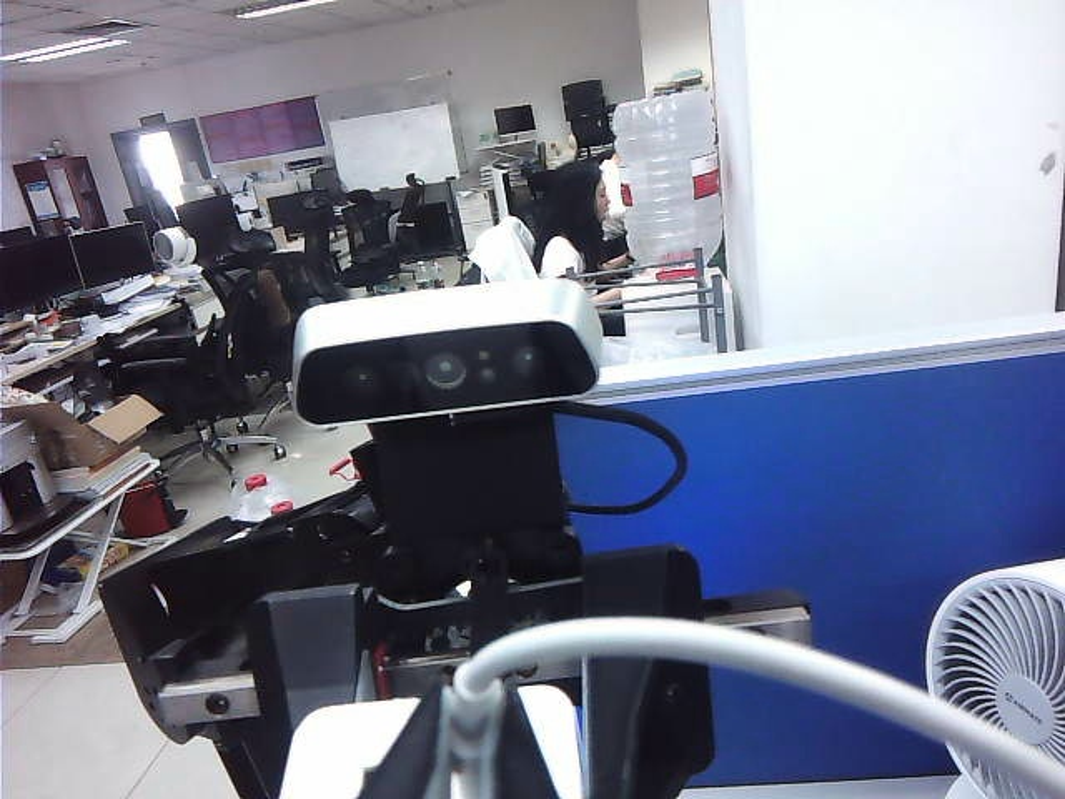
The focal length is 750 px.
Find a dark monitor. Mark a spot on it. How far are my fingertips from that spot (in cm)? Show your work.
Where the fingertips would meet: at (471, 691), depth: about 9.6 cm
Dark monitor: at (112, 253), depth: about 386.3 cm
Ahead = object depth - fingertip depth = 386.3 - 9.6 = 376.7 cm
Right of the fingertips: about -217.3 cm
Down from the fingertips: about -76.4 cm
Total distance = sqrt(ahead^2 + right^2 + down^2) = sqrt(376.7^2 + (-217.3)^2 + (-76.4)^2) = 441.5 cm
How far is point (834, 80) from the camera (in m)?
1.42
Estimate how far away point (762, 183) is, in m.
1.50
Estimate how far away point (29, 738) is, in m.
2.06
